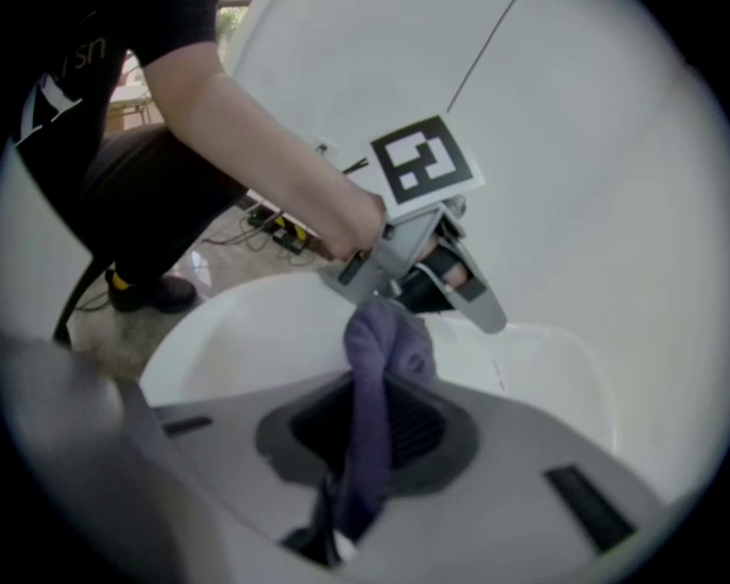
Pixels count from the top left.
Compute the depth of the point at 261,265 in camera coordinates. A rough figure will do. About 0.61 m
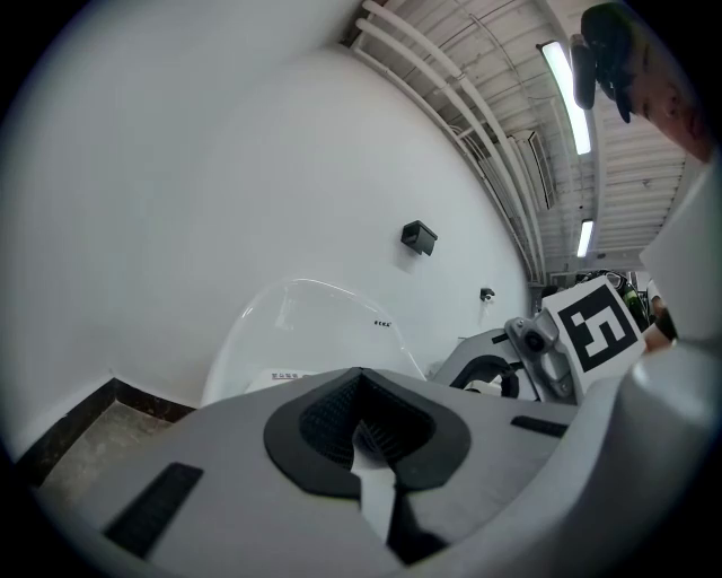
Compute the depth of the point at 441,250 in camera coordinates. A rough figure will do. About 1.05 m
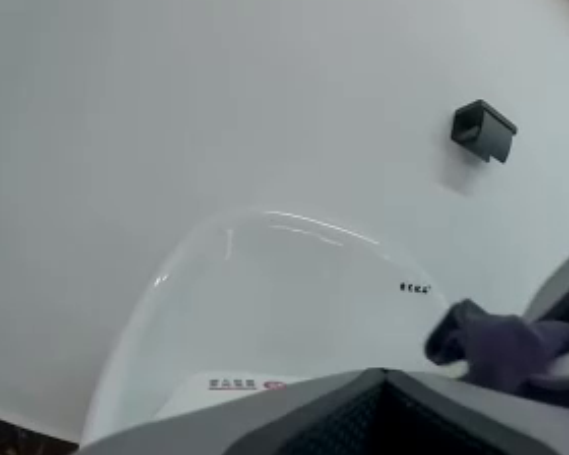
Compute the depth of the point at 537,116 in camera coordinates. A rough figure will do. About 0.85 m
